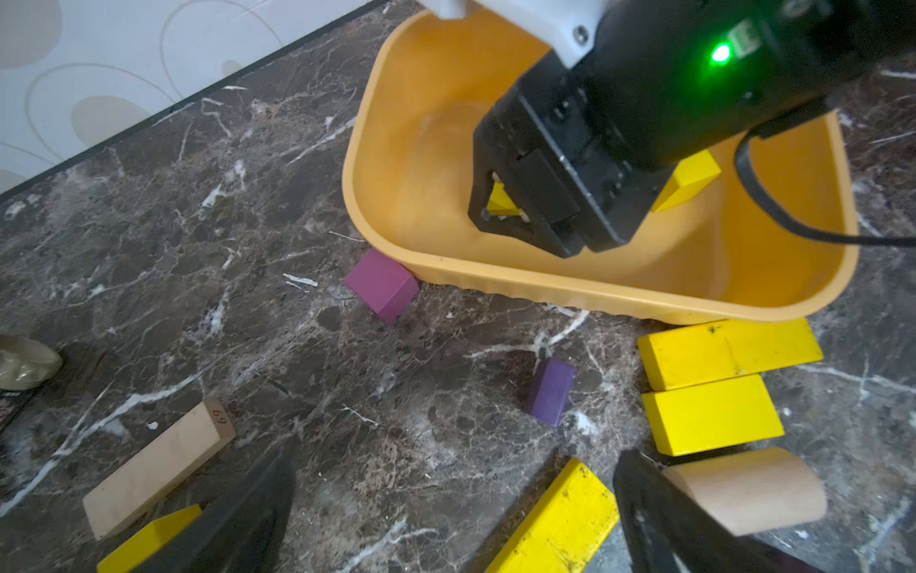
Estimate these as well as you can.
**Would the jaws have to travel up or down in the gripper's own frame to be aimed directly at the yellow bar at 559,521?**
down

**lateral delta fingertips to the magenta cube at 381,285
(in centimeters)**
4.2 cm to the left

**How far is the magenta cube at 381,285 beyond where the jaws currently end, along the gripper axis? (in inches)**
4.1 in

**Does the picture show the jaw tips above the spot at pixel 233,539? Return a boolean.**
true

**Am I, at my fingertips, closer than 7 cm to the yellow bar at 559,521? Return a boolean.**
false

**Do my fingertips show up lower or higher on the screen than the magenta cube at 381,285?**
lower

